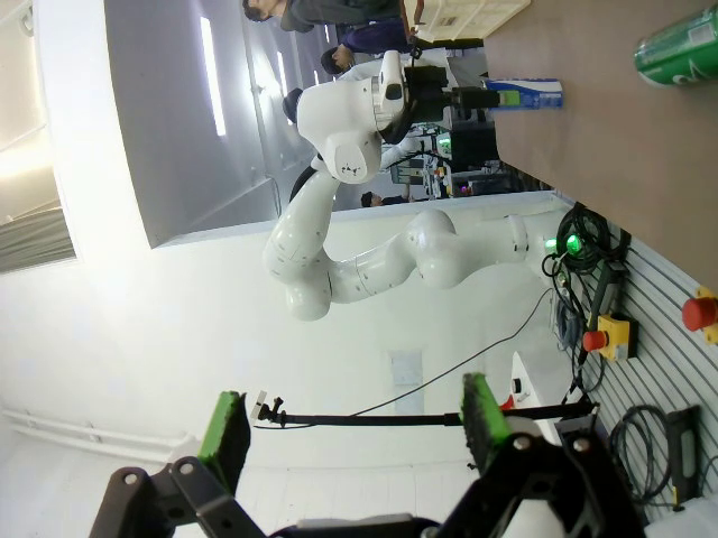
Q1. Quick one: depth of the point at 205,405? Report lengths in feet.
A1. 7.7 feet or so.

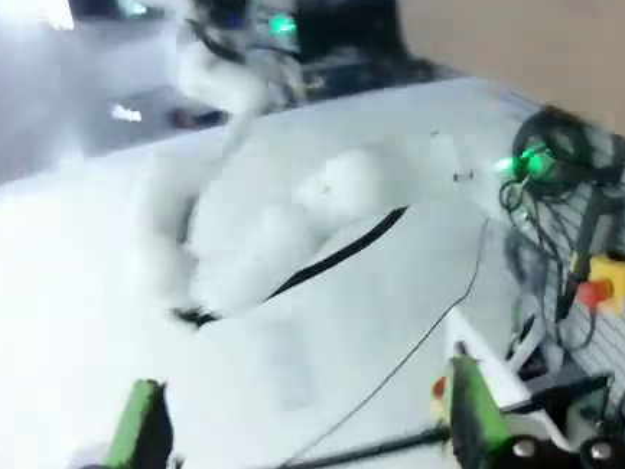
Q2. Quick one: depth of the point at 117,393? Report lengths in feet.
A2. 6.7 feet or so.

